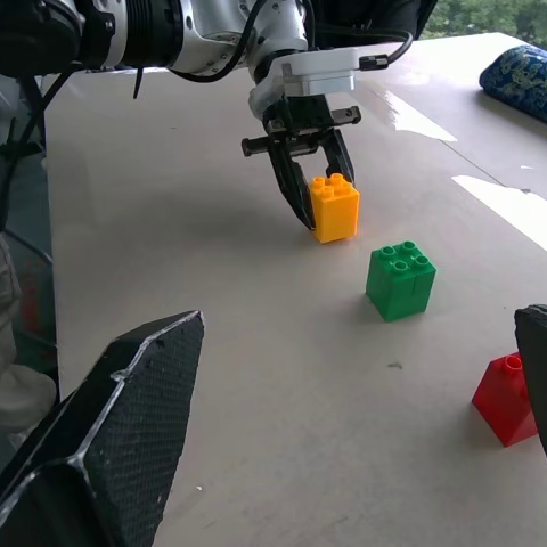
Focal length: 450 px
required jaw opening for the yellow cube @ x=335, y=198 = 3.4 cm
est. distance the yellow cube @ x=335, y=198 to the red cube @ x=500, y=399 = 17.9 cm
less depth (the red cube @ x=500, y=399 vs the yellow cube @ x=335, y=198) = The red cube
